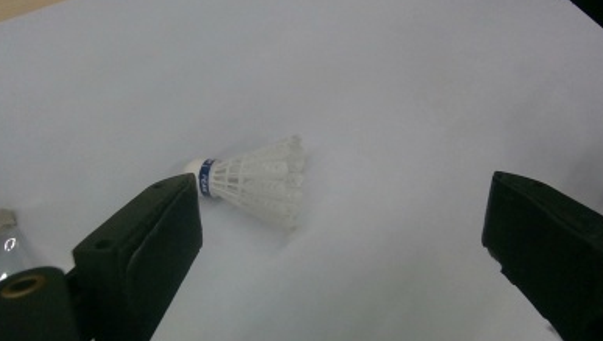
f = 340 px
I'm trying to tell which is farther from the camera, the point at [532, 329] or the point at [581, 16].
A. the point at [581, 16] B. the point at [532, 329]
A. the point at [581, 16]
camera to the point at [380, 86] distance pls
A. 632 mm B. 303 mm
B. 303 mm
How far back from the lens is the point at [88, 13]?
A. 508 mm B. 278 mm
B. 278 mm
